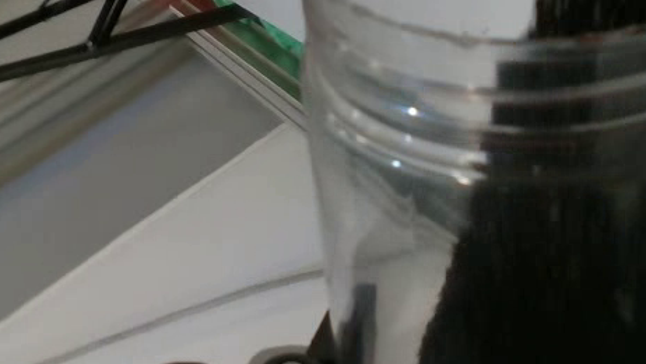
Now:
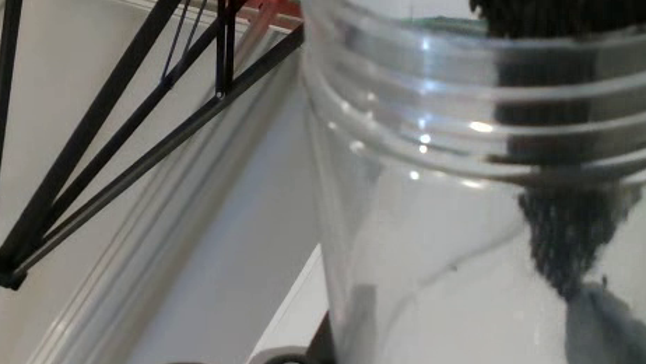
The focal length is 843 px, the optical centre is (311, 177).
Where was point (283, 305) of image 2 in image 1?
[64, 275]
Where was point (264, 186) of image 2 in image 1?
[97, 154]
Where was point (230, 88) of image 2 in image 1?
[102, 43]
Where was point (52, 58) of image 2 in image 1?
out of view
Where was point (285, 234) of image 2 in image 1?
[98, 208]
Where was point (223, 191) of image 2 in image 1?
[53, 141]
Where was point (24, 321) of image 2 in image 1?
out of view
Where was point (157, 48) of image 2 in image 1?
out of view
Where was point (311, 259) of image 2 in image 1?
[112, 241]
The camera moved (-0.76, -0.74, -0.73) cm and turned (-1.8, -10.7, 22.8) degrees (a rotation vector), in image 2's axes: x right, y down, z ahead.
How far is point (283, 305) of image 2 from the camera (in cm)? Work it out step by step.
Same point in image 1: (64, 275)
Lens distortion: small
Corrected for the turn = (64, 275) rotated by (1.8, 10.7, -22.8) degrees = (274, 301)
Disparity in x = 274 − 283 = -9 px, too small to triangulate
Depth by eye ≈ 93.8 cm
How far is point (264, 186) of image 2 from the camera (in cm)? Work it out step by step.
Same point in image 1: (97, 154)
Lens distortion: small
Corrected for the turn = (97, 154) rotated by (1.8, 10.7, -22.8) degrees = (257, 181)
Disparity in x = 257 − 264 = -7 px, too small to triangulate
Depth by eye ≈ 108.0 cm
